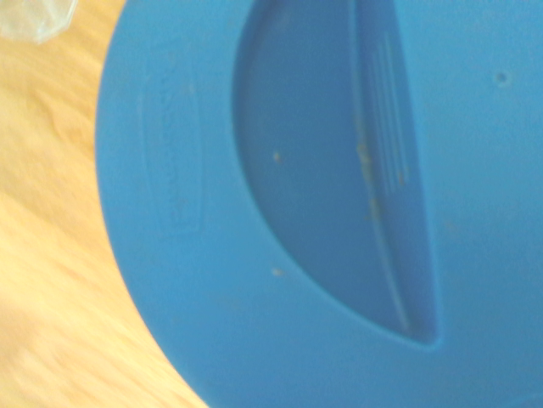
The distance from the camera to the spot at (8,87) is 13.9 inches.
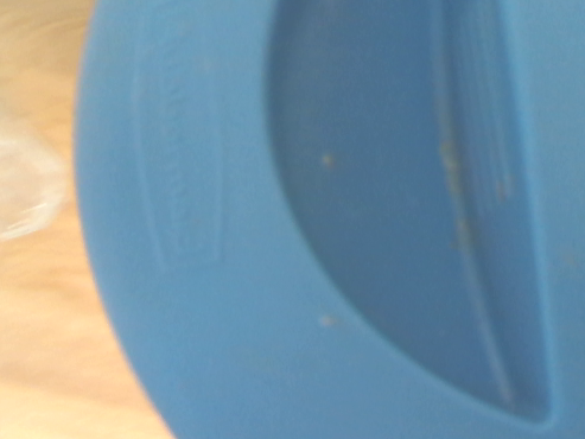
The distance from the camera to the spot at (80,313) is 17.2 inches.
